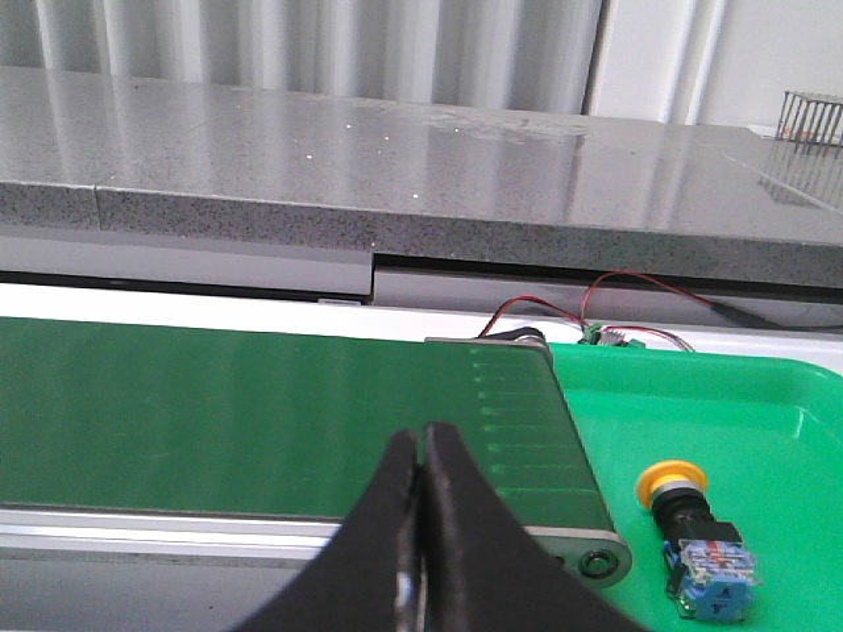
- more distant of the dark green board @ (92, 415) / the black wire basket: the black wire basket
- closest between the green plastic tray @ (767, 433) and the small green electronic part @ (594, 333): the green plastic tray
